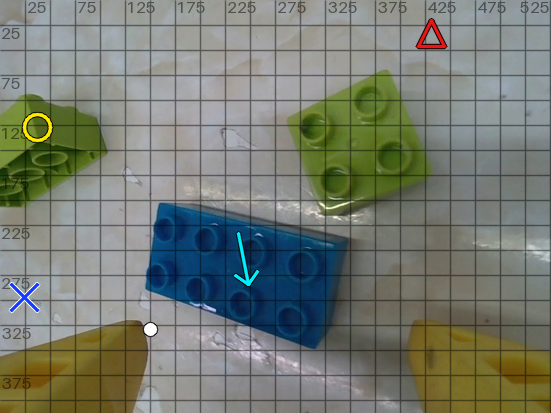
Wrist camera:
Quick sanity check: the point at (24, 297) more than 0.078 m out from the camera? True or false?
True.
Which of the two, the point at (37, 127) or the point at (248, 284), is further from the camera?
The point at (37, 127).
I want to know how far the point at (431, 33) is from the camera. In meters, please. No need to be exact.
About 0.10 m.
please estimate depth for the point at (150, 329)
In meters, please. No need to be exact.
About 0.14 m.
